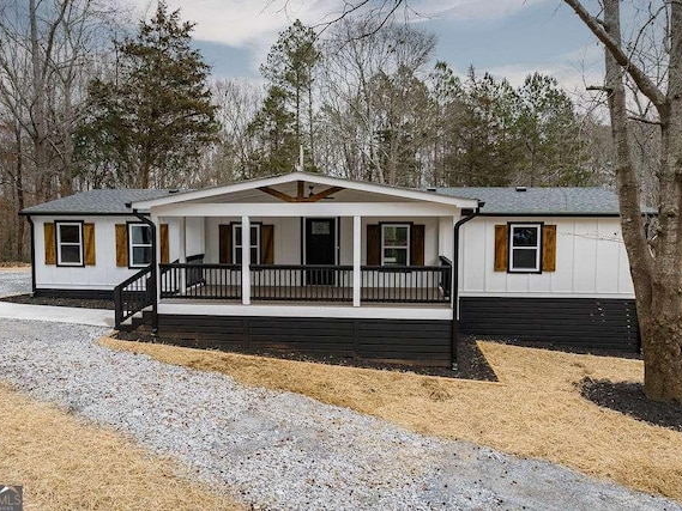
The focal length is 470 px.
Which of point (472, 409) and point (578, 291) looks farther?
point (578, 291)

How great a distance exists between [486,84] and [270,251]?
16.6 meters

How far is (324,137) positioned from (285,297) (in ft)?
51.1

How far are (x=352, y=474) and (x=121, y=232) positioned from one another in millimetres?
9733

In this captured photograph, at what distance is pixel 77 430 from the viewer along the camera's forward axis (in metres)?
4.90

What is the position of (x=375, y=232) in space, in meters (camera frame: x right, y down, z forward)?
(0.79, -0.53, 10.87)

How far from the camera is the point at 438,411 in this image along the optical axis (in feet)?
20.1

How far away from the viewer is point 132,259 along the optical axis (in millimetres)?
11810

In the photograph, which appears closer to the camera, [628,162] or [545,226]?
[628,162]

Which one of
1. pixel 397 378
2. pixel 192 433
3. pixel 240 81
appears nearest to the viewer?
pixel 192 433

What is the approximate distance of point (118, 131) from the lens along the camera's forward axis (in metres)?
21.4

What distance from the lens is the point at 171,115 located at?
71.7 feet

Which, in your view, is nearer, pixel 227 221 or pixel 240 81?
pixel 227 221

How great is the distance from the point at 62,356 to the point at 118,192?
7.36 metres

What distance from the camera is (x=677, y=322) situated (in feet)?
22.2

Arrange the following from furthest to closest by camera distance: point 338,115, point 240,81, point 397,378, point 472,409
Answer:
1. point 240,81
2. point 338,115
3. point 397,378
4. point 472,409

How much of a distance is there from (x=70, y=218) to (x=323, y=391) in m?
9.06

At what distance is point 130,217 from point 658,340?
11.2 metres

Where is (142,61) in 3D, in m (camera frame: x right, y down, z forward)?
(-9.16, -8.93, 21.45)

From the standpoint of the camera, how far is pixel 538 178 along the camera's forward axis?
23.0m

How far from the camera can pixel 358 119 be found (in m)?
22.1

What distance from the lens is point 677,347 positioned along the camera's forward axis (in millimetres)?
6780

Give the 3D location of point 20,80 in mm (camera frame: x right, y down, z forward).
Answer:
(-14207, -7768, 20561)
